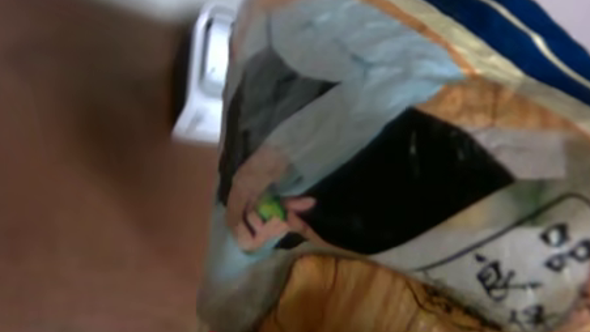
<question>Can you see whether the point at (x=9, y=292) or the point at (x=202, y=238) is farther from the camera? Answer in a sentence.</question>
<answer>That would be the point at (x=202, y=238).</answer>
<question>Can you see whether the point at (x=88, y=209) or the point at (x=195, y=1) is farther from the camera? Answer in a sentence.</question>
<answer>That would be the point at (x=195, y=1).</answer>
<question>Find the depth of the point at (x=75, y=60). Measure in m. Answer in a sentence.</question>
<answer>Its depth is about 0.470m.</answer>
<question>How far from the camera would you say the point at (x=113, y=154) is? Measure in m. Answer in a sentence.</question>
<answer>Its depth is about 0.457m.</answer>
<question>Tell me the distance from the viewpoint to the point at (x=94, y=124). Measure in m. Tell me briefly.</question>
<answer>Around 0.457m.</answer>
